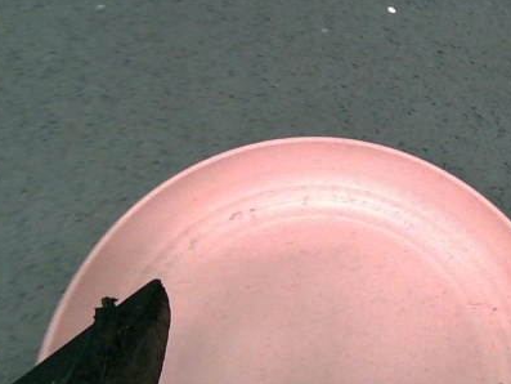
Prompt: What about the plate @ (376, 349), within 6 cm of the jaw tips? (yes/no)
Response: No

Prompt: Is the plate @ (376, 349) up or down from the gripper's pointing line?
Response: Down

